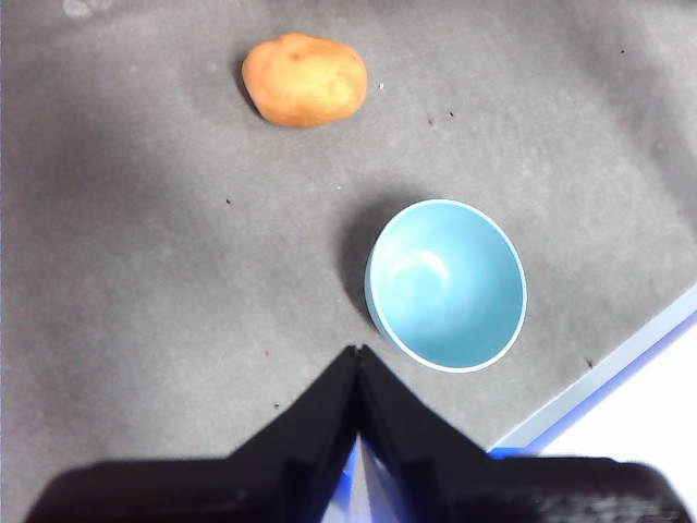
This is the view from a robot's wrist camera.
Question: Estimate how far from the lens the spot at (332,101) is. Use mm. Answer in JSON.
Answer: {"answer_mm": 358}

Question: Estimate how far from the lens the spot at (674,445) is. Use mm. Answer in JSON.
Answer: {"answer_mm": 445}

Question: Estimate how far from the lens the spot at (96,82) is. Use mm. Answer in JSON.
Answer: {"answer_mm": 345}

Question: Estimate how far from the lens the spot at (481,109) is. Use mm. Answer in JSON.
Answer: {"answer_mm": 455}

